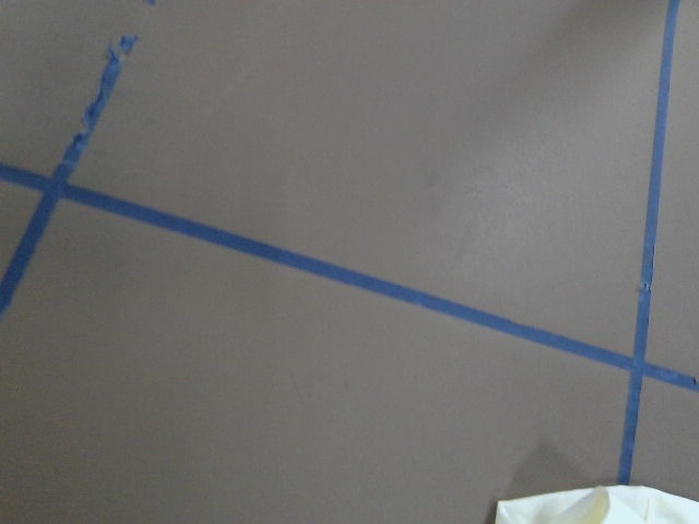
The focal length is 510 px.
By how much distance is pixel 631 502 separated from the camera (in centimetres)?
31.1

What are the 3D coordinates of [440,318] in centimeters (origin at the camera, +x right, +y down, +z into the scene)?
(5.3, 3.1, 29.8)

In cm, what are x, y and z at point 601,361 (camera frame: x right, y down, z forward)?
(15.8, 6.1, 32.1)

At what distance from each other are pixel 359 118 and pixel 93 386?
8.23 inches

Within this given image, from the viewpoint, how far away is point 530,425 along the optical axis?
0.30m

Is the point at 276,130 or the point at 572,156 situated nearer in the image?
the point at 276,130

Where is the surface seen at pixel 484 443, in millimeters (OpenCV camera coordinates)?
(78, 104, 296)

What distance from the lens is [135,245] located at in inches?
10.59

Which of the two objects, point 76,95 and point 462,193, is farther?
point 462,193

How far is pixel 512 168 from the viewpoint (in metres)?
0.33

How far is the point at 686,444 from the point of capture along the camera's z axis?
326 millimetres

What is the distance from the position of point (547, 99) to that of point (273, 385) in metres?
0.26

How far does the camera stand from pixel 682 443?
326mm

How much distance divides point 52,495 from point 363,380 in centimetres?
16.3

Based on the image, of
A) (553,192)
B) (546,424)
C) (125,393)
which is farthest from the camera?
(553,192)

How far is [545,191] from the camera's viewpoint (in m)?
0.33

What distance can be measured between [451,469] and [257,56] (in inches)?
10.44

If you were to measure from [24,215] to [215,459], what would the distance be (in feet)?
0.52

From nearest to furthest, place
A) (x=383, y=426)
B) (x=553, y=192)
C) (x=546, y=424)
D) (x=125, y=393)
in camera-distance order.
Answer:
(x=125, y=393) < (x=383, y=426) < (x=546, y=424) < (x=553, y=192)

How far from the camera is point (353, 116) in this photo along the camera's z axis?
0.31 metres

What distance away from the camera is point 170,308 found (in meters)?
0.27

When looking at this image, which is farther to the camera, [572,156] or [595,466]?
[572,156]

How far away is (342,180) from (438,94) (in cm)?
8.8
